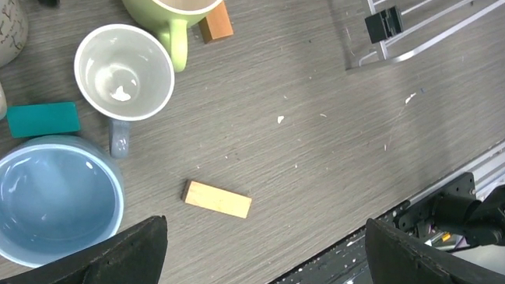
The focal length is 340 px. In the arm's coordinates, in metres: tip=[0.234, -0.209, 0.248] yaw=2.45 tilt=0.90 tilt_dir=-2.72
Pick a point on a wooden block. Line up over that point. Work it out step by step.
Wooden block: at (203, 196)
Where the gripper would land: (159, 182)
Gap right in the picture ≈ 0.043 m
Gap up in the picture ≈ -0.016 m
Picture right, in the arm's axes = (cos(yaw), sin(yaw)) = (cos(2.45), sin(2.45)) = (-0.770, 0.638)
Picture up, in the arm's axes = (-sin(yaw), cos(yaw)) = (-0.638, -0.770)
Move = gap right * picture right + gap up * picture up = 0.043 * (-0.770, 0.638) + (-0.016) * (-0.638, -0.770) = (-0.023, 0.040) m
New position = tip + move = (0.234, -0.209) + (-0.023, 0.040) = (0.211, -0.169) m
Distance to move = sqrt((-0.023)^2 + 0.040^2) = 0.046 m
Lined up to begin with (within 0.02 m)? 0.046 >= 0.02, so no
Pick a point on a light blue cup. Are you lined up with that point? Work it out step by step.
Light blue cup: at (49, 201)
Where the gripper would land: (159, 182)
Gap right in the picture ≈ -0.099 m
Gap up in the picture ≈ -0.013 m
Picture right, in the arm's axes = (cos(yaw), sin(yaw)) = (cos(2.45), sin(2.45)) = (-0.770, 0.638)
Picture up, in the arm's axes = (-sin(yaw), cos(yaw)) = (-0.638, -0.770)
Move = gap right * picture right + gap up * picture up = -0.099 * (-0.770, 0.638) + (-0.013) * (-0.638, -0.770) = (0.085, -0.053) m
New position = tip + move = (0.234, -0.209) + (0.085, -0.053) = (0.319, -0.262) m
Distance to move = sqrt(0.085^2 + (-0.053)^2) = 0.100 m
Lined up (within 0.02 m)? 0.100 >= 0.02, so no
